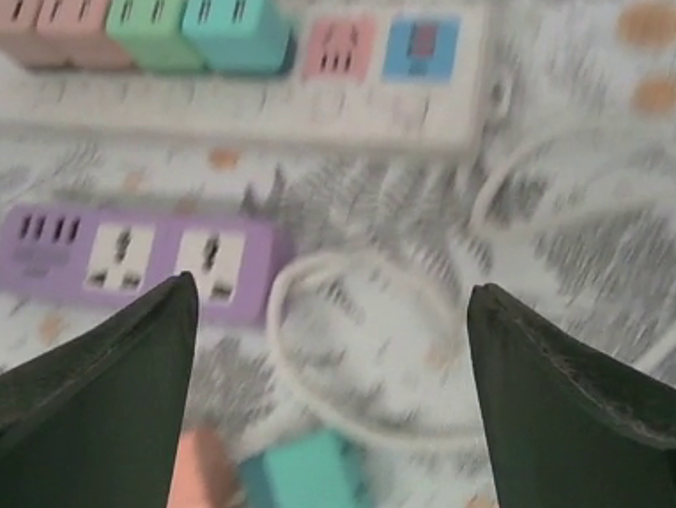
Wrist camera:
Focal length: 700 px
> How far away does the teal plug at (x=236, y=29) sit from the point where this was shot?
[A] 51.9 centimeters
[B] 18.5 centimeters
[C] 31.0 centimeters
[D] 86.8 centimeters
C
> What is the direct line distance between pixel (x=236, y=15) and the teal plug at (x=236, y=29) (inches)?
0.3 inches.
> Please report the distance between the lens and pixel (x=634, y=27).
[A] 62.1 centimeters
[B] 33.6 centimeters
B
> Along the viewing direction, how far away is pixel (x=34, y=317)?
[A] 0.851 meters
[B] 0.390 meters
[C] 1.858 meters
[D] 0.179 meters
B
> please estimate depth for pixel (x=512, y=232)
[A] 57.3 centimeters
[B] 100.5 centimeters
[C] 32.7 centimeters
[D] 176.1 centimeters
C
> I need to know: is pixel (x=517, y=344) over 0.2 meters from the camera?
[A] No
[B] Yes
A
